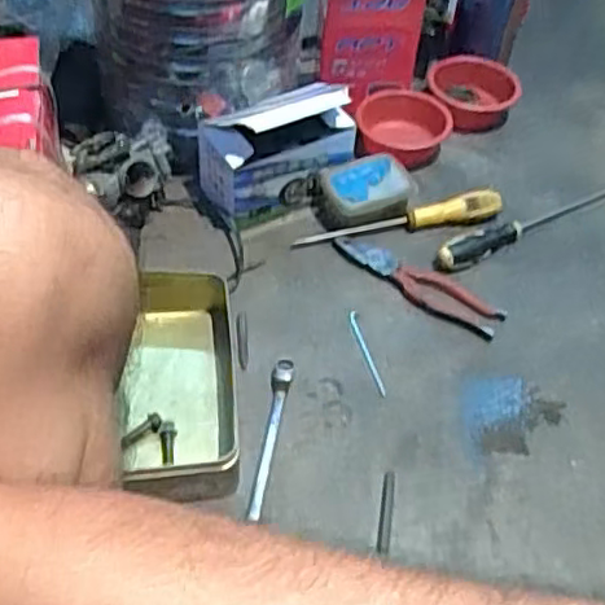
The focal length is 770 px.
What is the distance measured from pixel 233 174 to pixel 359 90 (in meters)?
0.291

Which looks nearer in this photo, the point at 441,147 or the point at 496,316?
the point at 496,316

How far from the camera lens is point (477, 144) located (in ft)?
3.460

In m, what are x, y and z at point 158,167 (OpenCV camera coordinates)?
(-0.172, -0.162, 0.902)

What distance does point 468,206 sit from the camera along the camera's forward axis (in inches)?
36.70

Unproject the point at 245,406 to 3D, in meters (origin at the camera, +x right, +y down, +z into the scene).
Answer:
(-0.057, 0.100, 0.764)

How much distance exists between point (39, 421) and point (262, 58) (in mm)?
718

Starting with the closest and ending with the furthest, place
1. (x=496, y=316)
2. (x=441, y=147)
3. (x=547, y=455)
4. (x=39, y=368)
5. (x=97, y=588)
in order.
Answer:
1. (x=97, y=588)
2. (x=39, y=368)
3. (x=547, y=455)
4. (x=496, y=316)
5. (x=441, y=147)

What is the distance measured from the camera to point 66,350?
0.263 m

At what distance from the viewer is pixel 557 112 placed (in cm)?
110.5

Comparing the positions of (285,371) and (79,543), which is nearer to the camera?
(79,543)

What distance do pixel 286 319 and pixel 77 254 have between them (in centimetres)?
57.1

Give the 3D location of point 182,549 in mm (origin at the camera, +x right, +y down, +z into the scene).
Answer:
(-36, 72, 231)

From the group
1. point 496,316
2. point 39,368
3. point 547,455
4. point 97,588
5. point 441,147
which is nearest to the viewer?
point 97,588

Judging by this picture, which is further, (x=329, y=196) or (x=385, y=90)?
(x=385, y=90)

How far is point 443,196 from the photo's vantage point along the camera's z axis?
3.091 ft

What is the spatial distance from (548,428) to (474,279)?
0.189 metres

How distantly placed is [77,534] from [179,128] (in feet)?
2.521

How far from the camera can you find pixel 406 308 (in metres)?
0.854

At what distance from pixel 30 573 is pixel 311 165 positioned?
73.2cm

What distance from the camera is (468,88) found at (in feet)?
3.511

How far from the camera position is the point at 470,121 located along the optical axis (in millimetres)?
1058

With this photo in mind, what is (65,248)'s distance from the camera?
9.77 inches
